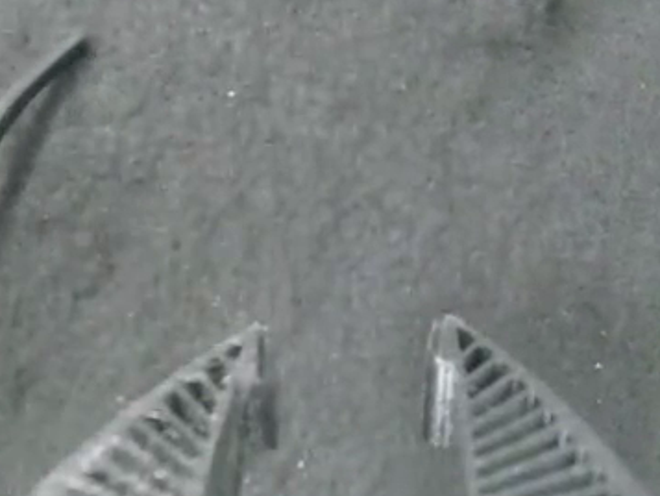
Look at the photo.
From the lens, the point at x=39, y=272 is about 0.17 meters away.
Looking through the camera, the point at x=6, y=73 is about 0.19 meters away.
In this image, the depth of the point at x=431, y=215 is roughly 0.17 meters.
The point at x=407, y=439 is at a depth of 0.16 meters.
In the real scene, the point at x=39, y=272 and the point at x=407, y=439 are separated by 0.08 meters, point to point.
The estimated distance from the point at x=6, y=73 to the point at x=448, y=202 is 0.10 meters.
